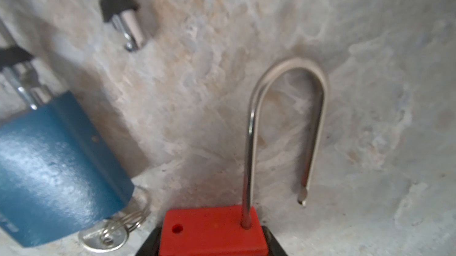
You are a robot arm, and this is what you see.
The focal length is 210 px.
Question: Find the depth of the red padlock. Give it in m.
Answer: Around 0.07 metres.

